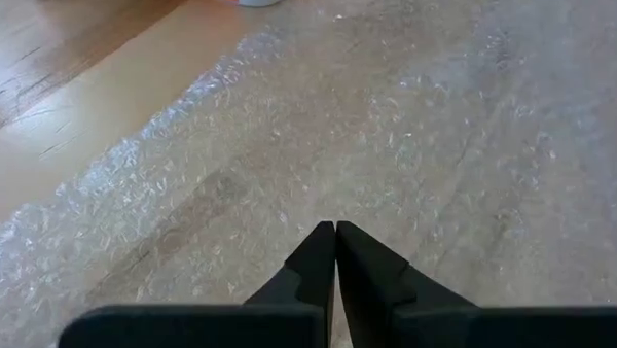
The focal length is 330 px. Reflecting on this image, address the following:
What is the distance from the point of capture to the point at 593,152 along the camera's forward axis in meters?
0.193

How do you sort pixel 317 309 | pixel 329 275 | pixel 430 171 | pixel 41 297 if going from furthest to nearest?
pixel 430 171 → pixel 41 297 → pixel 329 275 → pixel 317 309

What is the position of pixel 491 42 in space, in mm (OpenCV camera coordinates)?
(120, -86, 220)

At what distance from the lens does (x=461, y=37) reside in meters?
0.218

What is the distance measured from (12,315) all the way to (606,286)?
0.264 m

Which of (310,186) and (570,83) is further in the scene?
(570,83)

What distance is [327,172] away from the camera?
0.168 m

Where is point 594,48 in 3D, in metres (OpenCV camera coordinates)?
(0.197, -0.086, 0.230)

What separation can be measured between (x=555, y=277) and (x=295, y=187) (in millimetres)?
134

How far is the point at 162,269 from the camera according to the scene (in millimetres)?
142

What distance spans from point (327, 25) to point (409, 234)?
0.136 metres

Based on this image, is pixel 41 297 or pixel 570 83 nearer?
pixel 41 297

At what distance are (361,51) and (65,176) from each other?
0.563 ft

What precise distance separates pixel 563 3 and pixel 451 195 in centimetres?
19.1

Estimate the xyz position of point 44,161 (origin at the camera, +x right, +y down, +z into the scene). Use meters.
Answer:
(-0.125, -0.006, 0.154)

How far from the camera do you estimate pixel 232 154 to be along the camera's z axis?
6.55 inches

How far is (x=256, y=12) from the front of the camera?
0.206 meters

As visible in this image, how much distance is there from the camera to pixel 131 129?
0.166 meters

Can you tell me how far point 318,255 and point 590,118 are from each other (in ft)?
0.717

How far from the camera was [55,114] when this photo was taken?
164 millimetres

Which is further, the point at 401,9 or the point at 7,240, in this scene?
the point at 401,9

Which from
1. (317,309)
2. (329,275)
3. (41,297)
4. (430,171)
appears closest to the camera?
(317,309)

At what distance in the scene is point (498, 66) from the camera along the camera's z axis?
21.2 centimetres
